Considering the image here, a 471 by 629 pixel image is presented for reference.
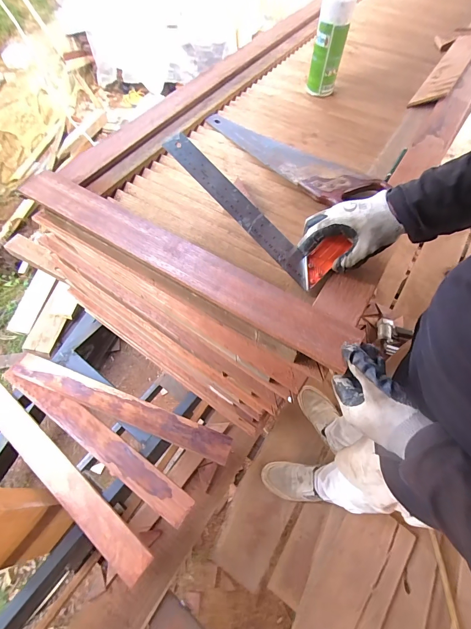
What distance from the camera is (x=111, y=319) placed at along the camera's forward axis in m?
0.74

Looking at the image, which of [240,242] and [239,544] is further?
[239,544]

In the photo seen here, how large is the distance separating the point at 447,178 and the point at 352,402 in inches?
11.00

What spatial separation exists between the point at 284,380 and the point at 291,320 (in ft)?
0.31

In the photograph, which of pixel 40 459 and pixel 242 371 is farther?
pixel 40 459

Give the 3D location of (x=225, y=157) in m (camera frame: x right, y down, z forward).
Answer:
(-0.019, -0.316, 0.616)

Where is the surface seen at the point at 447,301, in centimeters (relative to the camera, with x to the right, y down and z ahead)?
(20.2, -1.3, 29.2)

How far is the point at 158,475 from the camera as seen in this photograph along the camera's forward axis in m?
0.71

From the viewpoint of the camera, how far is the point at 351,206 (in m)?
0.40

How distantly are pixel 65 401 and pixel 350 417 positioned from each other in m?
0.72

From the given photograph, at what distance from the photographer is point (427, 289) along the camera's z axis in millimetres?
1369

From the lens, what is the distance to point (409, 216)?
37.3cm

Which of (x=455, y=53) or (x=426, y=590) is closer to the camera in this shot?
(x=455, y=53)

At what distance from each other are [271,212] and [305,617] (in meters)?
1.07

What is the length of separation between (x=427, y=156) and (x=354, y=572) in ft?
3.70

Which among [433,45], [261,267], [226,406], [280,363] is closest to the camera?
[280,363]

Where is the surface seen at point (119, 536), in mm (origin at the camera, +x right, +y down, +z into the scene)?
(-244, 466, 642)

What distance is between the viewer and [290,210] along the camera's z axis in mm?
550

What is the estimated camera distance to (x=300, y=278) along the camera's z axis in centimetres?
43.8

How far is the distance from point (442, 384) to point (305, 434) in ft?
2.98

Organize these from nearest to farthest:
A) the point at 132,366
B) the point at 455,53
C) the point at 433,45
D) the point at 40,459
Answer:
the point at 40,459 → the point at 455,53 → the point at 433,45 → the point at 132,366

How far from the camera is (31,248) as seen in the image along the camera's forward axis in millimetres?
1005

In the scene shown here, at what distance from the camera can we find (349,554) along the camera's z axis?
0.92m
